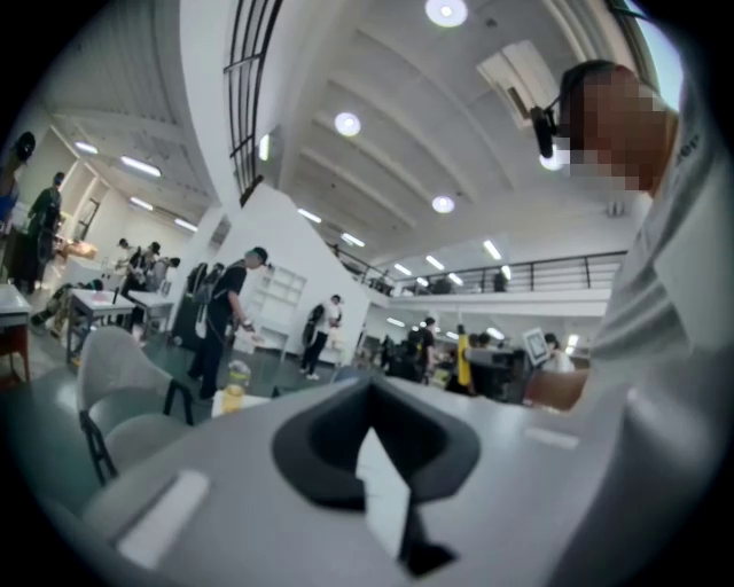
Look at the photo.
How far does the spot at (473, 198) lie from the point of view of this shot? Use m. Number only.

4.64

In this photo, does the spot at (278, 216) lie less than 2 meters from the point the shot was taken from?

No.

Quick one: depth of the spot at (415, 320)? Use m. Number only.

7.56

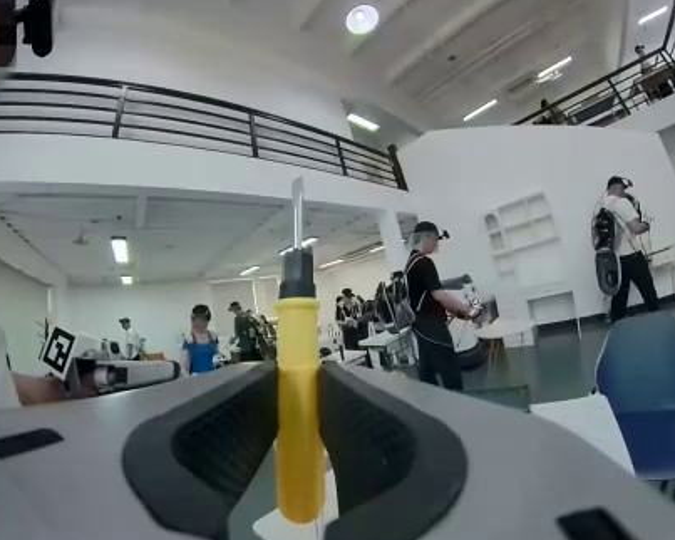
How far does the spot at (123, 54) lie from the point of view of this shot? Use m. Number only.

1.65

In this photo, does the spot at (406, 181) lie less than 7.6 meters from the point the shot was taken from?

Yes.

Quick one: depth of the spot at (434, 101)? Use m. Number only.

6.30

